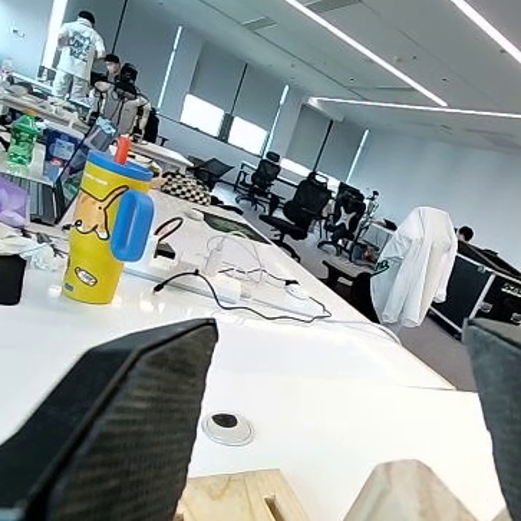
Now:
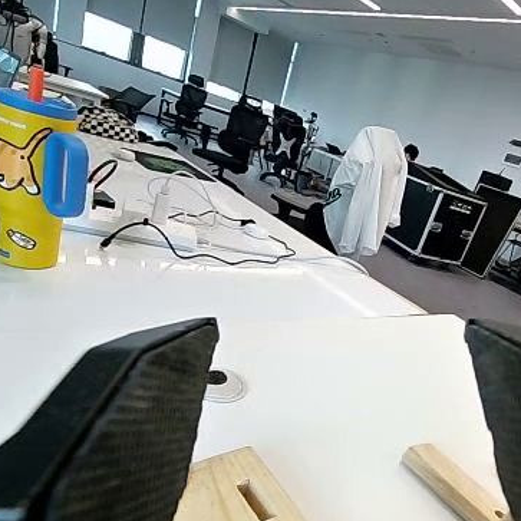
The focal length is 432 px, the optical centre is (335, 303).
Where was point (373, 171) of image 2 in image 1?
[422, 247]
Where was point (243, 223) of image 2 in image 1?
[287, 283]
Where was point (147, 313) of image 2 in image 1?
hidden
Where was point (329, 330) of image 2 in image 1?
[349, 393]
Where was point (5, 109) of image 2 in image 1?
[92, 168]
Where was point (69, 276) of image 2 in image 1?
[121, 313]
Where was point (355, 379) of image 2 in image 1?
[365, 444]
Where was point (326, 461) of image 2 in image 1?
[317, 520]
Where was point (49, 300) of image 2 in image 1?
[97, 332]
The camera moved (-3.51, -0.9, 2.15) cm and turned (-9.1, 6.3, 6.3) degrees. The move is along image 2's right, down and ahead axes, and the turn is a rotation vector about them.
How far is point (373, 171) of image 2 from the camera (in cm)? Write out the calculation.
Match in image 1: (422, 247)
Lens distortion: small
With the camera's turn undone = (422, 247) rotated by (9.1, -6.3, -6.3) degrees = (365, 170)
Shift in x = 365 - 373 = -8 px, too small to triangulate
Depth by eye: about 209.8 cm
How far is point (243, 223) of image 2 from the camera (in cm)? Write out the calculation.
Match in image 1: (287, 283)
Lens distortion: small
With the camera's turn undone = (287, 283) rotated by (9.1, -6.3, -6.3) degrees = (231, 220)
Shift in x = 231 - 243 = -12 px
Pixels from centre = 231 - 335 = -104 px
Depth = (focal length * move right - pixels from centre * move ahead) / shift = (432 * (-3.51) - (-104) * 2.15) / (-12) = (-1516.32 - (-223.6)) / (-12) = -1292.72 / (-12) = 107.7 cm
